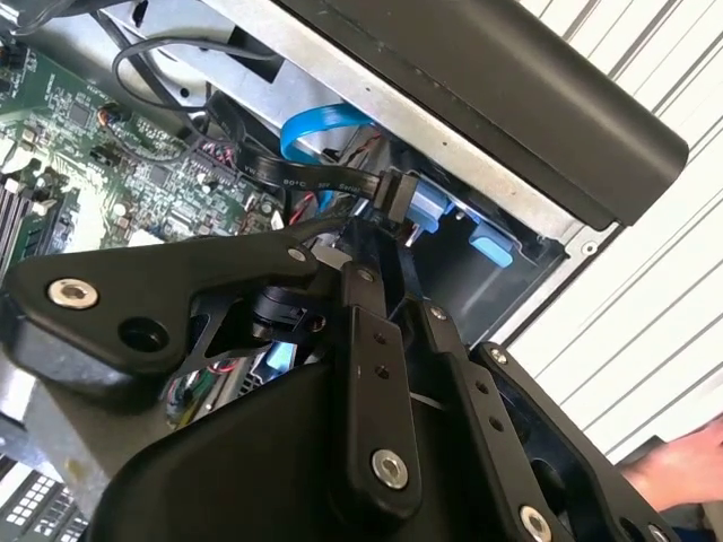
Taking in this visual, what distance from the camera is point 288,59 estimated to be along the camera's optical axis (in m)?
0.128

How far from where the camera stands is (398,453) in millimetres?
70

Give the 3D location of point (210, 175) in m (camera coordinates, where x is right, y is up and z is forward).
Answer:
(-0.100, 0.063, 0.299)

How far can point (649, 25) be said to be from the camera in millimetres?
260

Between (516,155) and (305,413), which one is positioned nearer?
(305,413)

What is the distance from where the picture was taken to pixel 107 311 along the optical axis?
2.73 inches

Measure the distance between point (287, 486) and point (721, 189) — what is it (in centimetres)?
35.6

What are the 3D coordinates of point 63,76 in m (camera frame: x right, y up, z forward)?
(-0.186, 0.122, 0.278)

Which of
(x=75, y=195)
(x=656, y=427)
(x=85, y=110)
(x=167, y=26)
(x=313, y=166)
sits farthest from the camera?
(x=656, y=427)

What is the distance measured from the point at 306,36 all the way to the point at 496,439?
4.47 inches

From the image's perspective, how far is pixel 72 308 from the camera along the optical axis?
6.7 cm

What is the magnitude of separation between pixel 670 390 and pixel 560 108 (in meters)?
0.356

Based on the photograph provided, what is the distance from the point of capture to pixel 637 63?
10.60 inches

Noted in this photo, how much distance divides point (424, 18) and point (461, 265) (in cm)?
13.4

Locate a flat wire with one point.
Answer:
(295,180)

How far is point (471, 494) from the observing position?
0.074 m

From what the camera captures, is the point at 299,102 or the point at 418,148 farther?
the point at 299,102

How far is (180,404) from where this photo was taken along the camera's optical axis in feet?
1.000
